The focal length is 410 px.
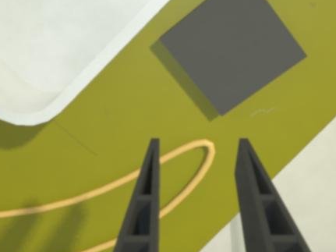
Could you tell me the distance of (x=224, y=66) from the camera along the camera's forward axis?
0.224m

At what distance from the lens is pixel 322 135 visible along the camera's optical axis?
105.2 cm

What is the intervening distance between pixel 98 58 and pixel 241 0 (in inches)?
3.15

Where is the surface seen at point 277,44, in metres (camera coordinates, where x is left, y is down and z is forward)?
(-0.058, -0.043, 0.217)

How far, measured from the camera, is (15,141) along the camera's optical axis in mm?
265

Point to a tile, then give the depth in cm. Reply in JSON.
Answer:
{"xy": [233, 43], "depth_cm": 21.9}

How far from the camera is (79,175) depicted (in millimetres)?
269

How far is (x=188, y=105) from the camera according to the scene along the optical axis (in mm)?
244

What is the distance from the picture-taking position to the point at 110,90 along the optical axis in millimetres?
245

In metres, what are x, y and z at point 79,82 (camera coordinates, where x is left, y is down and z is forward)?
(0.043, -0.021, 0.201)

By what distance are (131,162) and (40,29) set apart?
0.097 meters

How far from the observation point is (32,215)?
0.285 m

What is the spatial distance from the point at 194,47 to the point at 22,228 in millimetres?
175

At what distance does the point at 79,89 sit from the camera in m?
0.203
